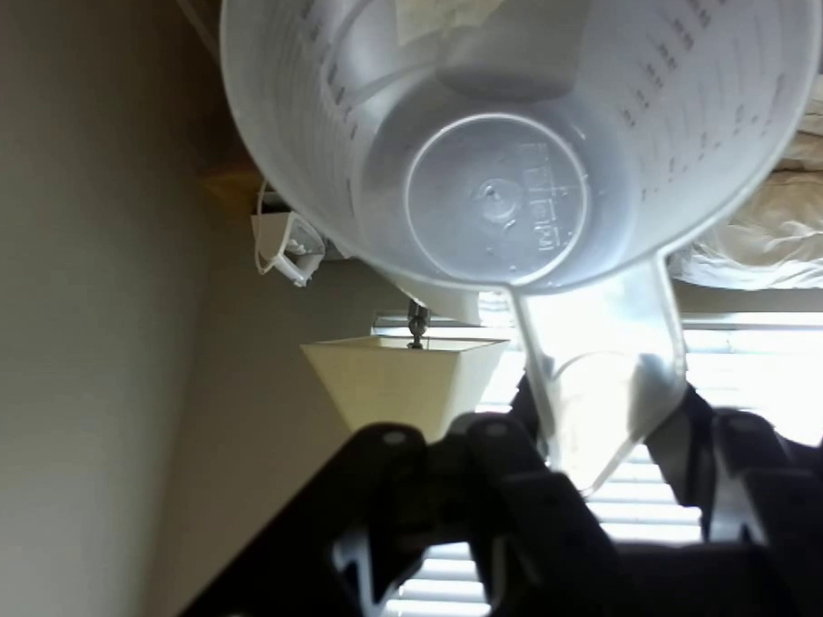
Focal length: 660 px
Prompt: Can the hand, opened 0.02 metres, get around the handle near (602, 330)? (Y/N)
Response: N

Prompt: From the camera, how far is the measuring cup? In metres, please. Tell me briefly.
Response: 0.22 metres.

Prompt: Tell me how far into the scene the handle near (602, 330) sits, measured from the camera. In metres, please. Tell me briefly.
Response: It's about 0.15 metres away.

